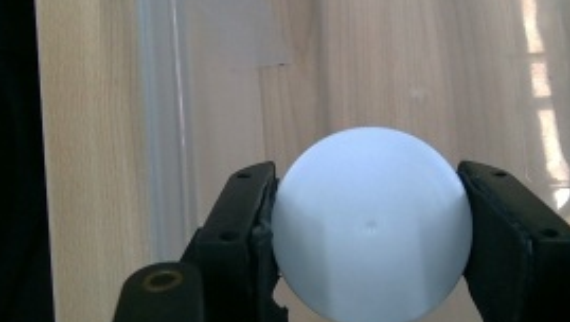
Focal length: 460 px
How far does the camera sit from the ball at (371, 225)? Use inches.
3.3
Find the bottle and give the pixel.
not found
